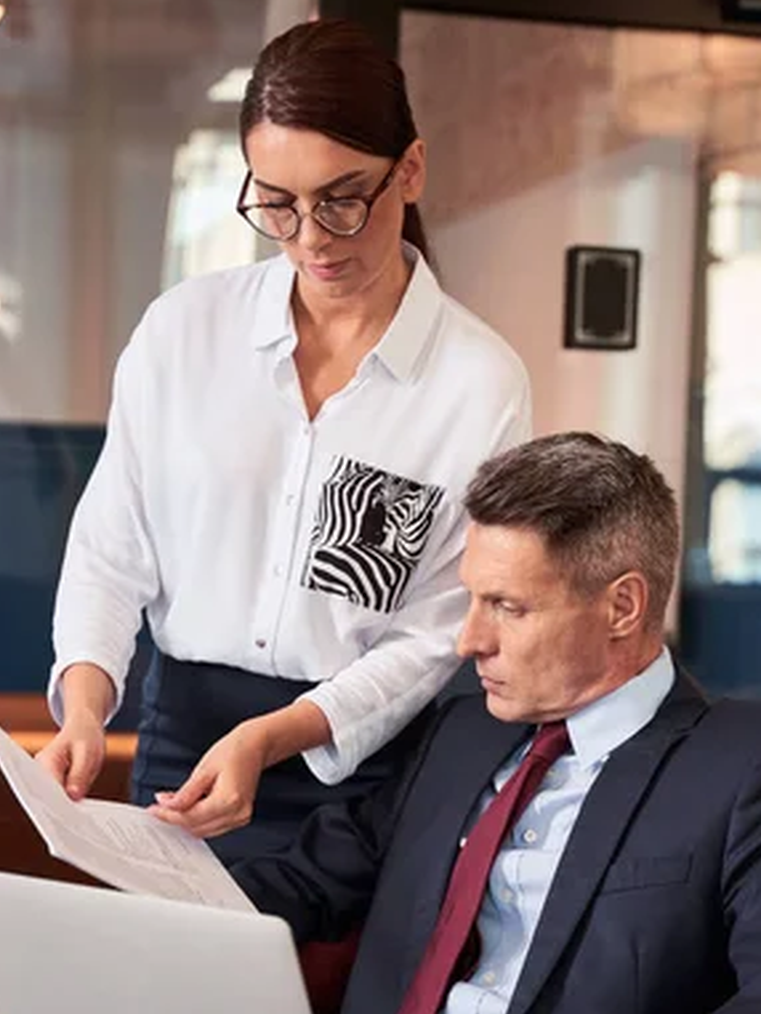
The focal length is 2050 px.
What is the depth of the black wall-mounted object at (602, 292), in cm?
348.2
